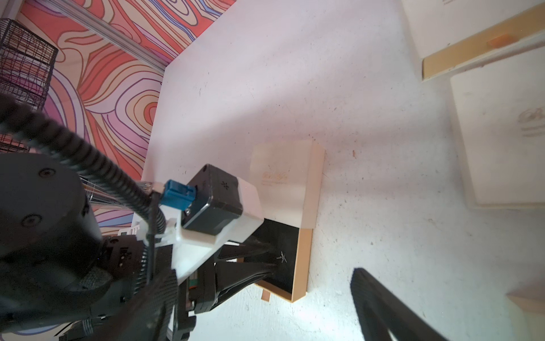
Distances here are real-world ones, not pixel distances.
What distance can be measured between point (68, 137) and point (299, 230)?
0.197 meters

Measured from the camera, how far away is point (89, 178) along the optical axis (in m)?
0.077

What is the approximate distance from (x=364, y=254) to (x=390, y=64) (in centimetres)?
20.0

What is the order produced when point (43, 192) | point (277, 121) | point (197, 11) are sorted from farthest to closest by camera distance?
point (197, 11) > point (277, 121) > point (43, 192)

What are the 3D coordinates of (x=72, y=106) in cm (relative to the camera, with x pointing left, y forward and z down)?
(56.5, 56.2, -17.5)

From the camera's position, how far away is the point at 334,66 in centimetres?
26.8

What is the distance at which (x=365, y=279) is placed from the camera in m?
0.085

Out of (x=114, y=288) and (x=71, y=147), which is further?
(x=114, y=288)

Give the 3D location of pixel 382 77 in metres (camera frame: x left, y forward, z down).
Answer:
(-0.138, 0.222, -0.100)

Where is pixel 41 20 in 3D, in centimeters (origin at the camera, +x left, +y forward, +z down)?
(62.2, 53.3, -39.1)

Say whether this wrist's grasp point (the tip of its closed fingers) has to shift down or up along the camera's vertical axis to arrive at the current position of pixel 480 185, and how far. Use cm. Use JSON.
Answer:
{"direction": "up", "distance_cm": 4.0}

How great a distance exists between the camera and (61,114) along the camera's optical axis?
1.784 ft

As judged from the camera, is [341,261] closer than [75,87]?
Yes

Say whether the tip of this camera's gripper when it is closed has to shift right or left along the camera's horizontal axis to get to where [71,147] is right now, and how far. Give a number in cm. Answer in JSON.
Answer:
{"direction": "left", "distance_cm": 6.9}

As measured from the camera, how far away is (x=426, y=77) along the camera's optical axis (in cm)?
18.2

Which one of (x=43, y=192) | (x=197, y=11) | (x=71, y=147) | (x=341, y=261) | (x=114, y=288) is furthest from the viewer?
(x=197, y=11)

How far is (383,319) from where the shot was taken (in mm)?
73

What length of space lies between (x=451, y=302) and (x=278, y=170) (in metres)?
0.188

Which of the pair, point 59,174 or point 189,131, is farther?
point 189,131

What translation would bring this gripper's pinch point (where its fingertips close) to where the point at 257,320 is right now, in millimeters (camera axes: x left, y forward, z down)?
(9, 157, 135)

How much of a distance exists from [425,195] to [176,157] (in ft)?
1.689

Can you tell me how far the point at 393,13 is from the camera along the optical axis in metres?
0.232

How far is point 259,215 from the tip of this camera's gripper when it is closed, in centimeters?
4.7

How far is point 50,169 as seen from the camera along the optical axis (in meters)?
0.113

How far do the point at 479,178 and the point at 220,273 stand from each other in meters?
0.210

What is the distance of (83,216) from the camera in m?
0.112

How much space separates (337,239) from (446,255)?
8.9 cm
